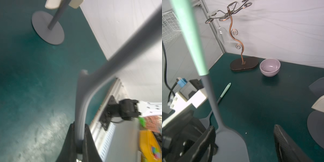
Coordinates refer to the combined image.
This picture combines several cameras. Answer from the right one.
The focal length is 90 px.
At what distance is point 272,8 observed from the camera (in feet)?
1.41

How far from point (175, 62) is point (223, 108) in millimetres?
406

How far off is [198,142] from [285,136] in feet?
0.24

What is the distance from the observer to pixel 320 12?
1.172ft

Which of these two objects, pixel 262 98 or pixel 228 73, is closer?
pixel 262 98

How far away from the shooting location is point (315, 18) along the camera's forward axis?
37.8 centimetres

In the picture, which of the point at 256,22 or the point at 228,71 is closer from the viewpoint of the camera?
the point at 256,22

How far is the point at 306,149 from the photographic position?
32.7 centimetres

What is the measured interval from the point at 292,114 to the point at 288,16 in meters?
0.42

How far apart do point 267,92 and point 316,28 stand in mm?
353

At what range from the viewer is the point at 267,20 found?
0.48 metres

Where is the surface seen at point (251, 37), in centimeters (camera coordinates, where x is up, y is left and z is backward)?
(27.0, -5.9, -60.5)

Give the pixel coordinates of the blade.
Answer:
(230,141)

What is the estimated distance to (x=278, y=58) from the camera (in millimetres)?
611

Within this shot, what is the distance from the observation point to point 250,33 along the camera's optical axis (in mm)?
587

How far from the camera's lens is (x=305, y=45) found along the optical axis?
0.47m

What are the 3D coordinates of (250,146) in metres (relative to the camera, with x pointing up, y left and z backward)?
(-0.247, -0.032, -0.371)
